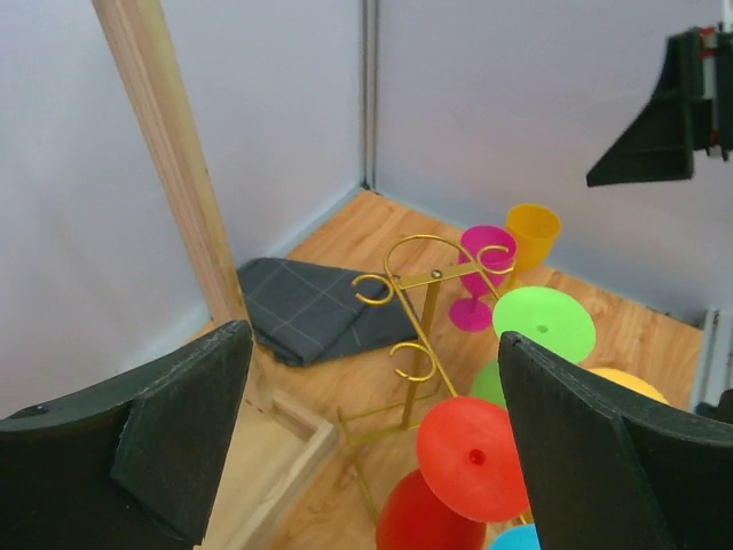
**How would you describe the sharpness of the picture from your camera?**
The picture is a little soft, but the main objects are still easy to make out.

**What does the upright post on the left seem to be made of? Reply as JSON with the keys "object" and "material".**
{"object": "upright post", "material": "wood"}

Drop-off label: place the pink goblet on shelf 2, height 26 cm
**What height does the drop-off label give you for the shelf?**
26 cm

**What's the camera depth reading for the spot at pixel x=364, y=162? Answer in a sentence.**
The spot at pixel x=364, y=162 has a depth from the camera of 102.3 cm.

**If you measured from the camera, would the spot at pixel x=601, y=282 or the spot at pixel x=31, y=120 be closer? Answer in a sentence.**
For the spot at pixel x=601, y=282 versus the spot at pixel x=31, y=120, closer to the camera is the spot at pixel x=31, y=120.

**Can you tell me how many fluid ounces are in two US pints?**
32 US fluid ounces

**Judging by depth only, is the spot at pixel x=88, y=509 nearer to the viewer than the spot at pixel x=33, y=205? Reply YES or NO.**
YES

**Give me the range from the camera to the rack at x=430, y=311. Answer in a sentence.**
As far as I can tell, the rack at x=430, y=311 is 40.9 cm from the camera.

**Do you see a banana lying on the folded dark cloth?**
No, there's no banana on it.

